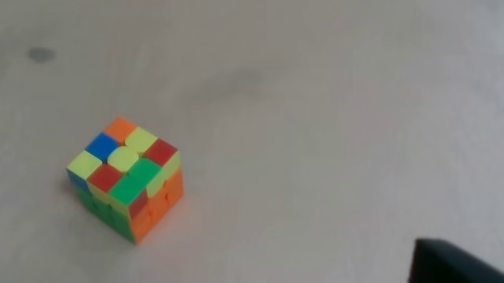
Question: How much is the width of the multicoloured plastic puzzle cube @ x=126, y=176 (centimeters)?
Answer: 7

